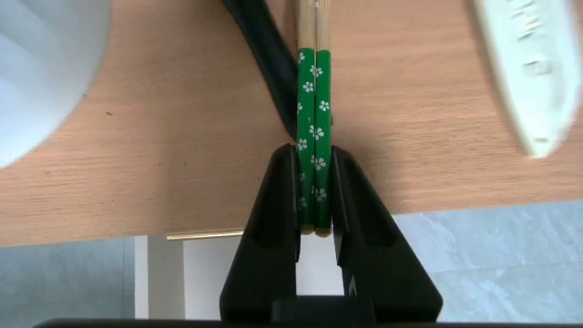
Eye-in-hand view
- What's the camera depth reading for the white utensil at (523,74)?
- About 15.4 cm.
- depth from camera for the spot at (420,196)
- About 15.7 cm.
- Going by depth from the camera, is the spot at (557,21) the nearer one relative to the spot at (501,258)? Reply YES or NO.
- YES.
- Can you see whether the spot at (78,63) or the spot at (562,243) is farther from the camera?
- The spot at (562,243).
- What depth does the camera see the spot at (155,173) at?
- About 15.6 cm.
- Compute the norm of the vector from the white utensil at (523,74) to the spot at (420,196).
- About 8.2 cm.
